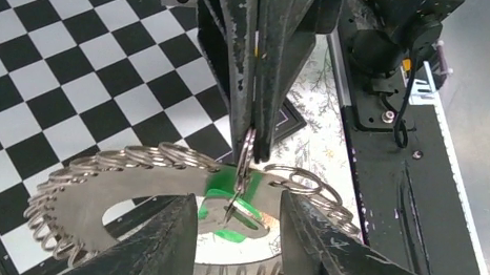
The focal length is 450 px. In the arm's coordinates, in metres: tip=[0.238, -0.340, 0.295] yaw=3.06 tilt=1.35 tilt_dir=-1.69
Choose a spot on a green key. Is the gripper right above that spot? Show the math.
Green key: at (218, 203)
Spot straight below the gripper: (229, 217)
Offset right in the image ≈ -0.004 m
Offset up in the image ≈ 0.005 m
Image right, in the arm's axes = (cos(yaw), sin(yaw)) = (cos(3.06), sin(3.06)) = (-0.997, 0.082)
Image up, in the arm's axes = (-sin(yaw), cos(yaw)) = (-0.082, -0.997)
Move = offset right × image right + offset up × image up = -0.004 × (-0.997, 0.082) + 0.005 × (-0.082, -0.997) = (0.004, -0.005) m
Target = tip + move = (0.238, -0.340) + (0.004, -0.005) = (0.242, -0.345) m
Distance to move = √(0.004² + (-0.005)²) = 0.006 m
Lined up (within 0.02 m)? 0.006 < 0.02, so yes
